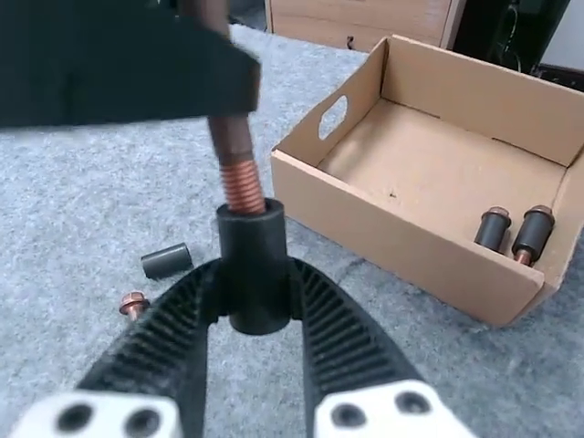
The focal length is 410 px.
- distance from camera to the surface at (358, 32) (mm): 976
- depth to the cardboard box seen at (401, 251) (mm): 277
- d(the surface at (141, 140), the cardboard box seen at (401, 251)) (mm): 287
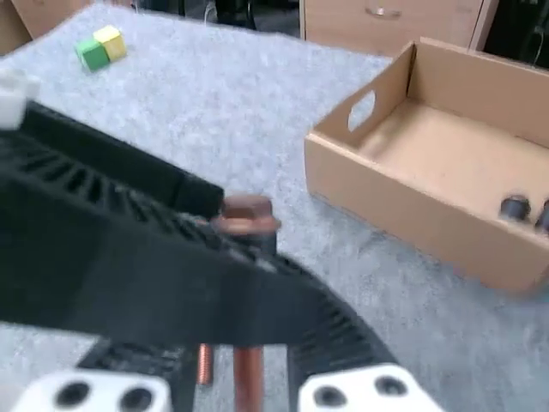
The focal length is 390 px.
- distance from camera to the green block seen at (93, 56) (mm): 562
- depth to the surface at (340, 287) (mm): 285
- d(the green block seen at (93, 56), the yellow block seen at (110, 39)) (mm): 35
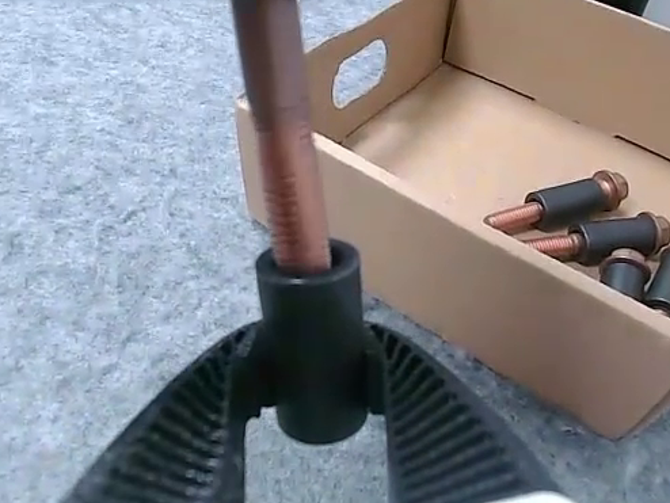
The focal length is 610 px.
- distance from camera to the surface at (125, 252) (mm): 279
- depth to the sleeve seen at (313, 340) (mm): 116
- d(the surface at (204, 151), the sleeve seen at (313, 340)) (mm): 227
